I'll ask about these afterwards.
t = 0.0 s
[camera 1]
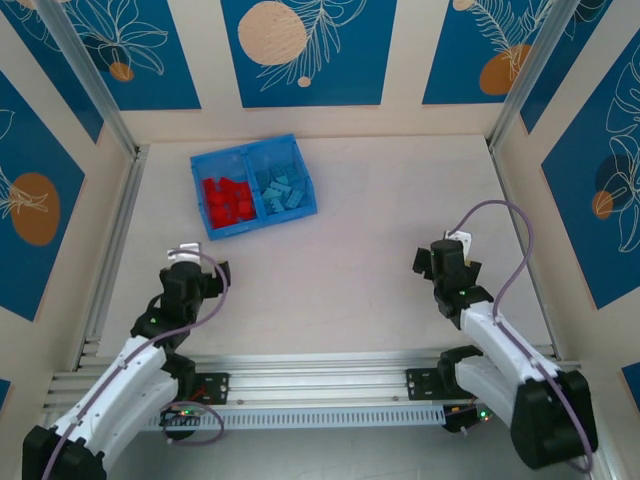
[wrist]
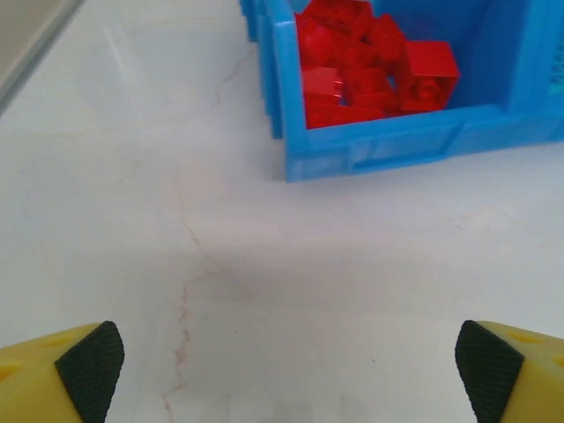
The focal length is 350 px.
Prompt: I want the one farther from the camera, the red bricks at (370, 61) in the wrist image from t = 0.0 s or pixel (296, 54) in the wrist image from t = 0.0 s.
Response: That would be the red bricks at (370, 61) in the wrist image from t = 0.0 s.

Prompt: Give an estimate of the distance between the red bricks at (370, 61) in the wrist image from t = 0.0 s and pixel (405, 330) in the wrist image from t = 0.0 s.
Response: Roughly 22.0 centimetres.

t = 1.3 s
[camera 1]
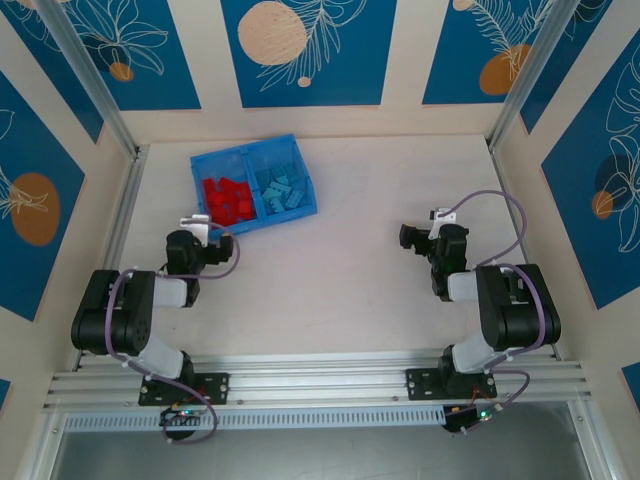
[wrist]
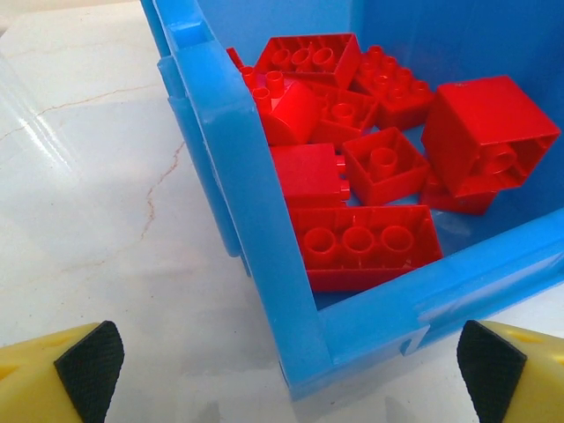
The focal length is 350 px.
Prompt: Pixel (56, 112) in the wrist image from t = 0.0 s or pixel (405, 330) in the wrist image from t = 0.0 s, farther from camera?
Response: pixel (56, 112) in the wrist image from t = 0.0 s

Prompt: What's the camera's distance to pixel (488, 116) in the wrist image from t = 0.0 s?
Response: The camera is 21.5 centimetres from pixel (488, 116) in the wrist image from t = 0.0 s.

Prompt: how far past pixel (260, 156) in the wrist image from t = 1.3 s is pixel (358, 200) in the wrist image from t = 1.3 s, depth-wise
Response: Around 10.8 centimetres deeper.

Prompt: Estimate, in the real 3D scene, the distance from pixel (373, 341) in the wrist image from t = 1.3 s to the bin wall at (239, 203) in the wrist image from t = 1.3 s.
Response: That's roughly 5.4 centimetres.

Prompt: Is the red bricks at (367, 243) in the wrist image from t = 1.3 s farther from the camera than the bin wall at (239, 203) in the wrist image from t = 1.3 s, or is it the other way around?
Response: The red bricks.

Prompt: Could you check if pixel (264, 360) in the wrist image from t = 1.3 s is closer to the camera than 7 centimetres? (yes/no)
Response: No.

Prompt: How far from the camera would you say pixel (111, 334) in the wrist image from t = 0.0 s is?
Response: 8.9 centimetres from the camera.

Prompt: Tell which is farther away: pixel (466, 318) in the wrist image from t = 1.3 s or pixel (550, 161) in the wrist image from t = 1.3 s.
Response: Farther: pixel (550, 161) in the wrist image from t = 1.3 s

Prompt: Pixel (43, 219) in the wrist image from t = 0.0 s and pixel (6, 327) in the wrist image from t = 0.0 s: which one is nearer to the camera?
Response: Pixel (6, 327) in the wrist image from t = 0.0 s is closer to the camera.

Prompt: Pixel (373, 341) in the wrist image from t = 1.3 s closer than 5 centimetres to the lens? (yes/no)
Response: No.

